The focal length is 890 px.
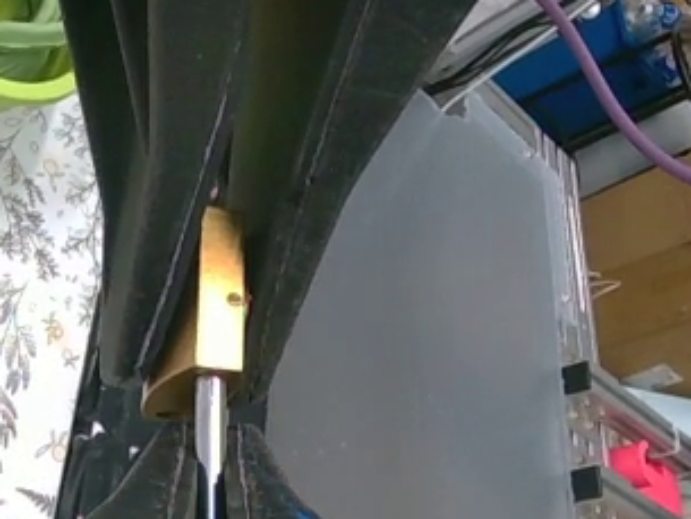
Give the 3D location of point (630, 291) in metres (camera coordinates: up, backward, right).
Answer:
(-0.085, -2.345, 0.708)

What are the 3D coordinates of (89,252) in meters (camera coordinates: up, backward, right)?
(0.004, -0.477, -0.140)

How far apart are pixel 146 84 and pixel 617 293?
2358mm

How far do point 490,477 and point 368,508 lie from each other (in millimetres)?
165

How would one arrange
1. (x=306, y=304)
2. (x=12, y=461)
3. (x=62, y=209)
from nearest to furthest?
(x=12, y=461) < (x=62, y=209) < (x=306, y=304)

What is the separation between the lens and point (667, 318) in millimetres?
2207

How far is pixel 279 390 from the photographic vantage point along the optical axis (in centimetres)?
56.1

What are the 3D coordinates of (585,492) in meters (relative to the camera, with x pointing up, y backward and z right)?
(-0.211, -0.819, 0.214)

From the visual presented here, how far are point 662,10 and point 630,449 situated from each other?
201.3 centimetres

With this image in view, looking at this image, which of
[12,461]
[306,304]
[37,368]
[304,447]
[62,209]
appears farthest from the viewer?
[306,304]

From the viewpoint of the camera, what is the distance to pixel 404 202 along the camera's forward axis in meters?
0.768

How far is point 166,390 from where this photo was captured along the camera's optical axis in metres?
0.129

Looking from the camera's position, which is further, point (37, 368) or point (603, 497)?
point (603, 497)

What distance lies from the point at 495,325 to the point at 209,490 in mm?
714

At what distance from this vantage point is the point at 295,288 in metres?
0.133

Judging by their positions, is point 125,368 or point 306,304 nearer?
point 125,368

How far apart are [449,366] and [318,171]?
2.035 feet

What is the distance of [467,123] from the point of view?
36.32 inches

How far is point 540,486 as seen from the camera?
2.544 feet

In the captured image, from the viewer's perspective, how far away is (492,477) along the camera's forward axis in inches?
28.40

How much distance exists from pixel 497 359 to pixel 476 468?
12.1cm

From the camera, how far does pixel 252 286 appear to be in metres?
0.132

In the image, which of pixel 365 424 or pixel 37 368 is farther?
pixel 365 424
